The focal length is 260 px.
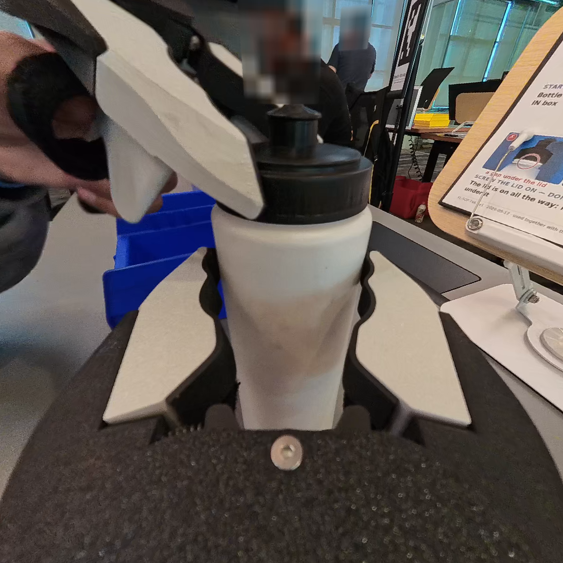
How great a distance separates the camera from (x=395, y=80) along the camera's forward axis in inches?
33.25

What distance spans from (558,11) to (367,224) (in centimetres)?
33.1

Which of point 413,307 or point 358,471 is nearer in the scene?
point 358,471

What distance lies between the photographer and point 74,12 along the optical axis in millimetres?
69

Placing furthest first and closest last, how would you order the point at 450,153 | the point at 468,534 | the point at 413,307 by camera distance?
the point at 450,153, the point at 413,307, the point at 468,534

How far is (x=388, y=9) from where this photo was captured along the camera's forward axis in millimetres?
4490

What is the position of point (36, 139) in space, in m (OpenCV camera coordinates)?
(-0.080, -0.047, 0.087)

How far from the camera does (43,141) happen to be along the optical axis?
0.088m

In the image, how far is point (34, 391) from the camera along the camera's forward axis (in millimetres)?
249

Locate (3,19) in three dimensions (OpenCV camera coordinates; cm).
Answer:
(-353.8, -336.5, 334.2)

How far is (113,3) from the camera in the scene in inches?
3.43

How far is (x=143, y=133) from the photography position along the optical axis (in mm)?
75

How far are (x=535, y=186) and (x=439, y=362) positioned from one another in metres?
0.239

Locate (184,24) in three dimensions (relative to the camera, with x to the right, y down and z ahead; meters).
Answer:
(-0.045, -0.122, 0.121)

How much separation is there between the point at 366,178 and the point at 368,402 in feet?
0.241

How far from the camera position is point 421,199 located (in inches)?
88.32

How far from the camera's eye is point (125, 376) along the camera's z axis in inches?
2.70

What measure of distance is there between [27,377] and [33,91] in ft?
0.945

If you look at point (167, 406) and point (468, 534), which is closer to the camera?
point (468, 534)

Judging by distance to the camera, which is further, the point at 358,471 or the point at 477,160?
the point at 477,160

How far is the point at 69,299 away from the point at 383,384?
0.424 m

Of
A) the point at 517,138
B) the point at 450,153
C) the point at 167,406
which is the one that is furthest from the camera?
the point at 450,153

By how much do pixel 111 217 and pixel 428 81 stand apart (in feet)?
11.779
